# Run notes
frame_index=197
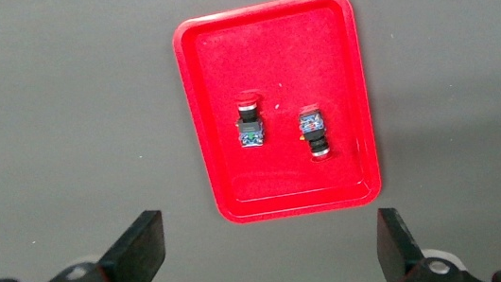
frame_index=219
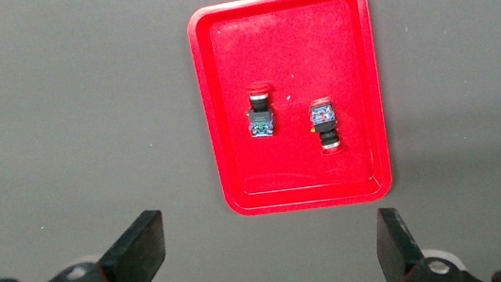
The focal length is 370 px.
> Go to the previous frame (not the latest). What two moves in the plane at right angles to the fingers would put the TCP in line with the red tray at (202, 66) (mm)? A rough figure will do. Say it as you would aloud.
One hundred thirty-three millimetres to the left, then seventy millimetres up
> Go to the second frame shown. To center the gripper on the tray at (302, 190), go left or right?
Right
